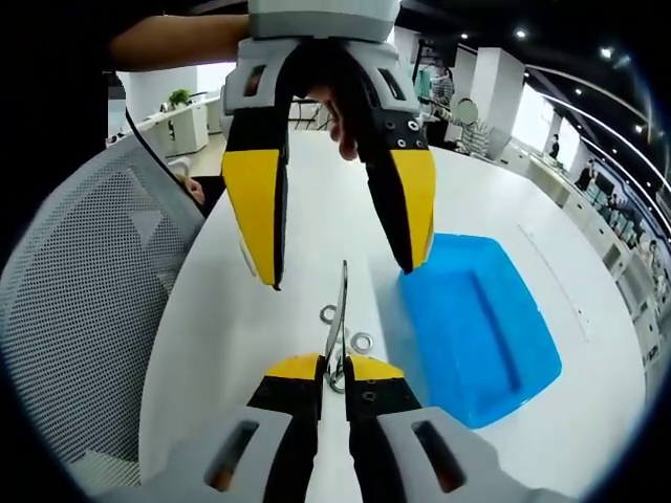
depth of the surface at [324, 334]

17.2 cm

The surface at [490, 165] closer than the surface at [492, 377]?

No

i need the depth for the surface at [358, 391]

7.2 cm

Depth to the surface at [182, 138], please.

226.8 cm

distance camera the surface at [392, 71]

8.1 cm

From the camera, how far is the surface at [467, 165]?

58.6 cm

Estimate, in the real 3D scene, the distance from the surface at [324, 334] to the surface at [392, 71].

18.6 cm

